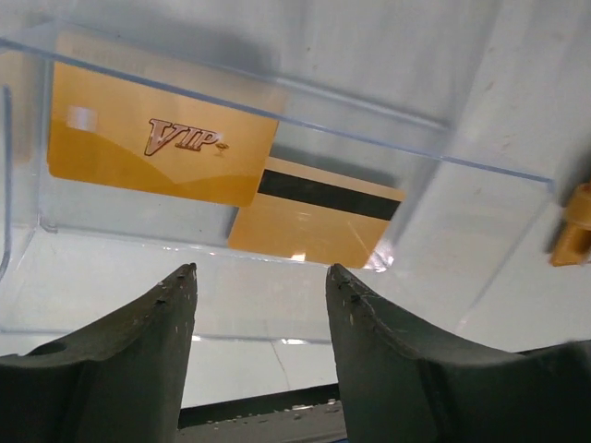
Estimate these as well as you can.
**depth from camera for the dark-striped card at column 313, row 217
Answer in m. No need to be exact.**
0.21

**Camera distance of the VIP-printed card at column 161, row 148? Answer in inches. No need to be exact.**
6

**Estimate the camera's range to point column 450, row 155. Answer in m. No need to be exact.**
0.22

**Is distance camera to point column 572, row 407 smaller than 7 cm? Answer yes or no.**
yes

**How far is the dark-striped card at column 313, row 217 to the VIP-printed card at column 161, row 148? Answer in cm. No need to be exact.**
9

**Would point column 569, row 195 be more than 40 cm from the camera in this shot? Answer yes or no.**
no

